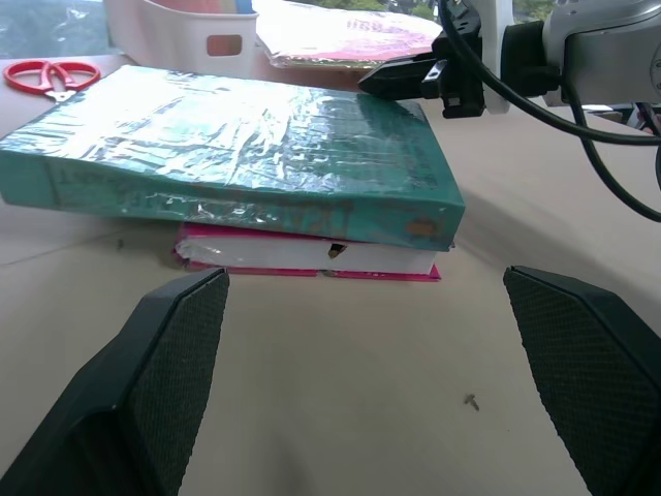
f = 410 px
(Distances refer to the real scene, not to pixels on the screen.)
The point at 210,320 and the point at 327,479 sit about 8.7 cm from each other.
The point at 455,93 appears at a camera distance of 26.1 cm.
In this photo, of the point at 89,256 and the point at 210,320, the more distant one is the point at 89,256.
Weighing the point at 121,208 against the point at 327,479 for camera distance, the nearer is the point at 327,479.
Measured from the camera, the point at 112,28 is 46.6 cm away.
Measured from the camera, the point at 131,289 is 20.7 cm away.
